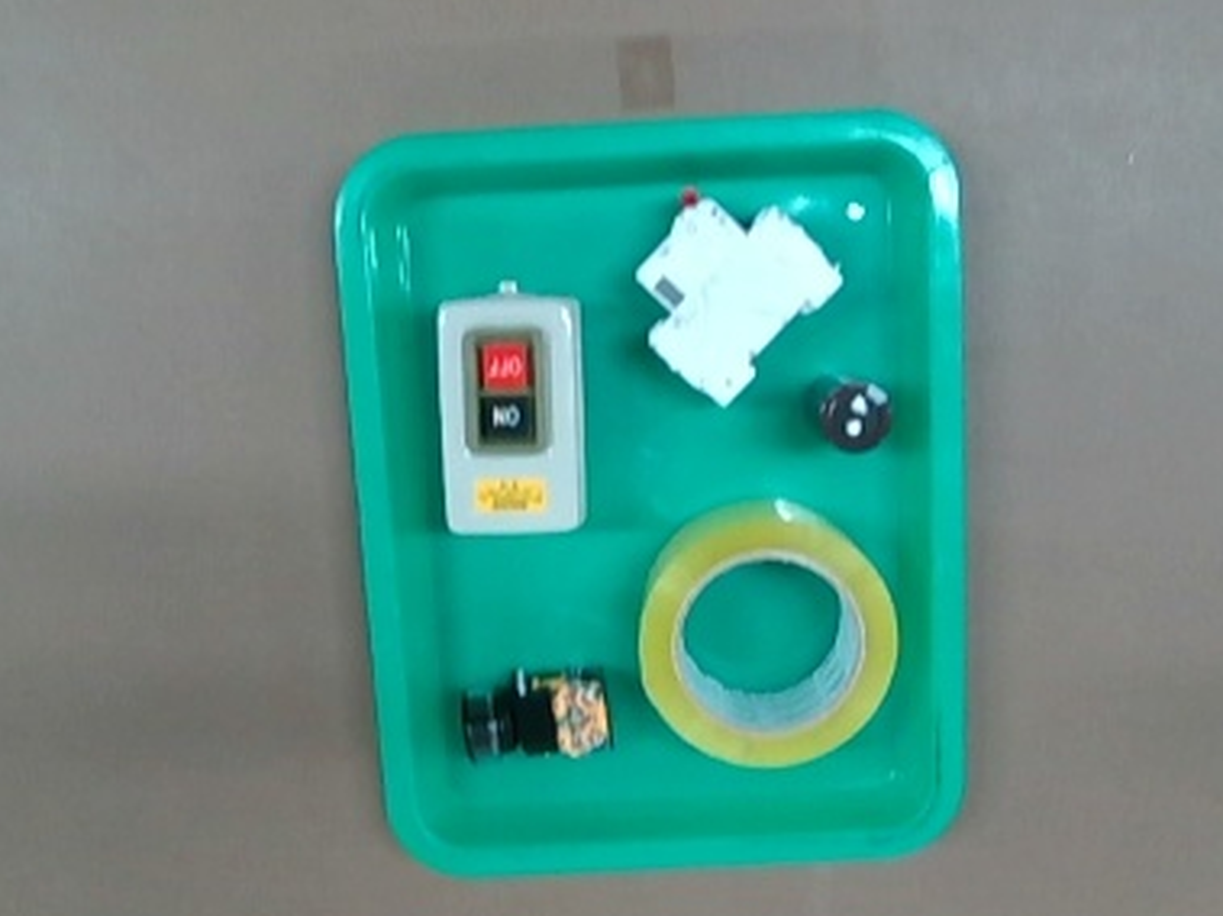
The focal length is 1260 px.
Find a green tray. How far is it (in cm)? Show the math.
Location: (401, 795)
Edges: (643, 122), (677, 869)
Size in the image = sqrt((677 - 643)^2 + (869 - 122)^2) = 748 px
Physical size ≈ 33.4 cm
Distance = focal length * physical size / size in the image = 1260 * 33.4 / 748 = 56.3 cm
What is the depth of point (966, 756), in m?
0.593
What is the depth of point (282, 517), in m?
0.576
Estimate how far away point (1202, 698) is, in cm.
58.6
